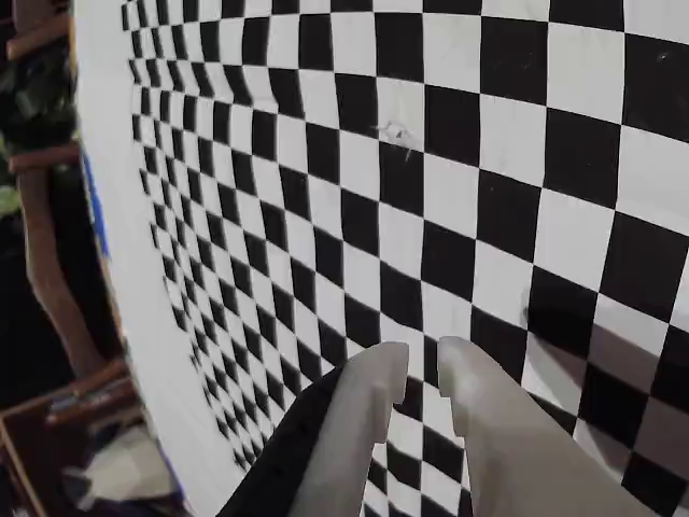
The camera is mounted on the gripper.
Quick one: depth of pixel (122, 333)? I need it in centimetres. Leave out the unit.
64.5
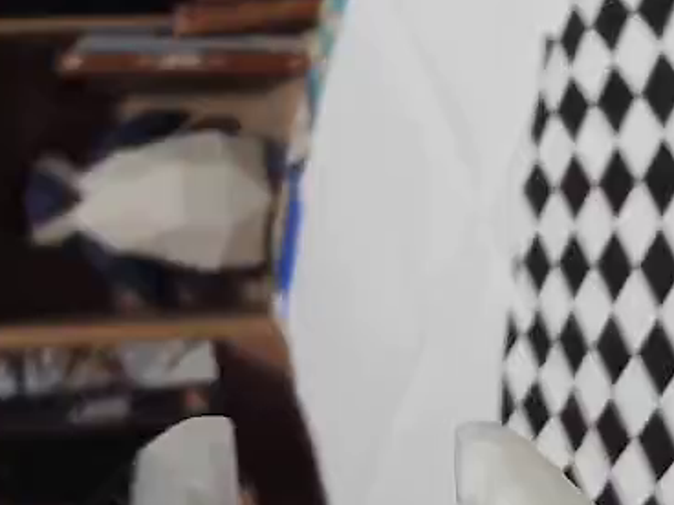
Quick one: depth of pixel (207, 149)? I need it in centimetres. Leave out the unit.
145.0
